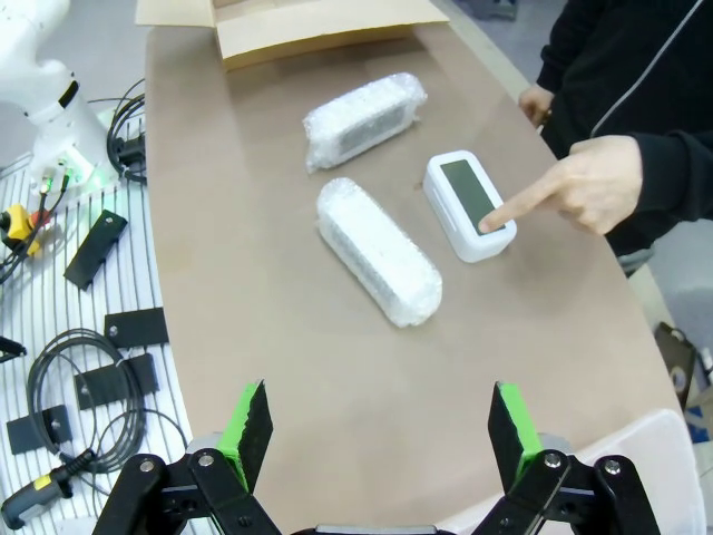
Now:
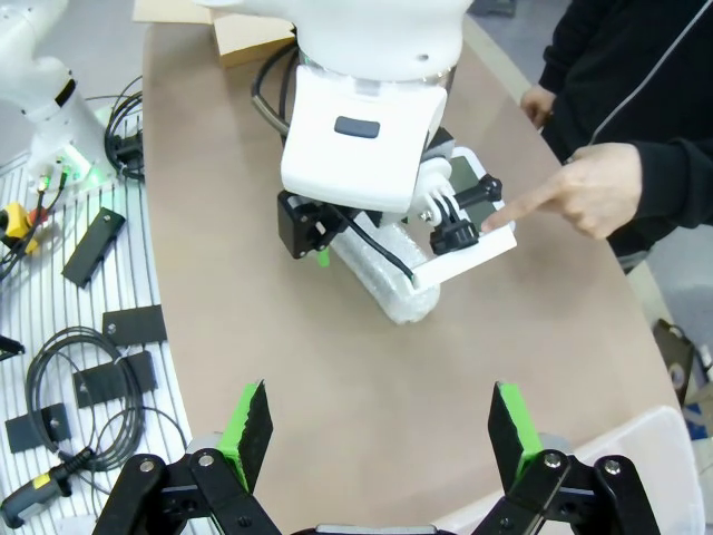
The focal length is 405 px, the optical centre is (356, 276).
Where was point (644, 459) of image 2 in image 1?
[644, 460]
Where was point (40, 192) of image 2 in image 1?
[42, 194]
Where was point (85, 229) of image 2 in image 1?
[87, 231]
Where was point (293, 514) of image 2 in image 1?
[293, 514]
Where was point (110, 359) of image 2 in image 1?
[112, 361]
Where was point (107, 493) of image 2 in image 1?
[107, 494]
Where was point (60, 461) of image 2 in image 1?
[61, 463]
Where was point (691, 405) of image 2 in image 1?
[692, 408]
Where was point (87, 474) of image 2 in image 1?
[88, 476]
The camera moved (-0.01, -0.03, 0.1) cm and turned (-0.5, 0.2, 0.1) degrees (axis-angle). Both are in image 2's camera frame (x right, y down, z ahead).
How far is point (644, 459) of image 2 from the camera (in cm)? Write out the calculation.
Match in image 1: (644, 460)
Lens distortion: too large to triangulate
Depth ≈ 36.4 cm
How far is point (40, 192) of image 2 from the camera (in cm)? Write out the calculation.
Match in image 1: (42, 194)
Lens distortion: too large to triangulate
Depth ≈ 58.9 cm
